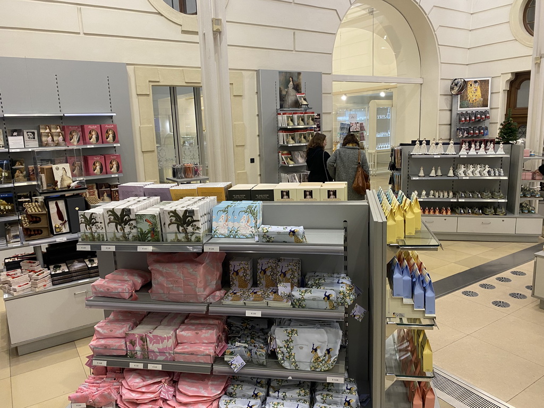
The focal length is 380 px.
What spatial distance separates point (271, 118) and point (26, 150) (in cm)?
371

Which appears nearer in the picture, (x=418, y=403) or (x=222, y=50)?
(x=418, y=403)

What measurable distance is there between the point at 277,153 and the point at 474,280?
3.67m

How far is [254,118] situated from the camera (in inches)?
260

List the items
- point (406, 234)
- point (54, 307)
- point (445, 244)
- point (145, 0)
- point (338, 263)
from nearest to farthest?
point (406, 234) < point (338, 263) < point (54, 307) < point (145, 0) < point (445, 244)

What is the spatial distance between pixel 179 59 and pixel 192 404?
4848 mm

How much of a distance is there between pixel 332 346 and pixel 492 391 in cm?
150

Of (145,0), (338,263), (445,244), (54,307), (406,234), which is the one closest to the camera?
(406,234)

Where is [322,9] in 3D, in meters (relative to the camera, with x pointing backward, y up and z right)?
(-7.08, 3.58, 0.93)

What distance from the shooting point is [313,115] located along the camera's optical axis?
6617mm

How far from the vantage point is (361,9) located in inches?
330

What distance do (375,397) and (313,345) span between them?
1.48 feet

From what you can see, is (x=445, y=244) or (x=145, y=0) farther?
(x=445, y=244)

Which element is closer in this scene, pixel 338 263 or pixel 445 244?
pixel 338 263

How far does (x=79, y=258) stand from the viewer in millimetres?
3926

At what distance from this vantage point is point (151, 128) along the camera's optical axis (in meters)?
5.62

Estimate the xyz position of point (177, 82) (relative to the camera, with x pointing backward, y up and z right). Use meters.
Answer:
(-5.73, 1.82, -1.41)

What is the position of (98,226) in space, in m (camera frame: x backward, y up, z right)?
(-2.34, -0.14, -1.06)

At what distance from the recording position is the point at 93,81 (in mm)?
5035

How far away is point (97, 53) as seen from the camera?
5098 mm

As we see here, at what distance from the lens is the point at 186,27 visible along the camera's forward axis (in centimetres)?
569

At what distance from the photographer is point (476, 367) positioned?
10.1ft

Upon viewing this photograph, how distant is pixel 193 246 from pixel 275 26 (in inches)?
218
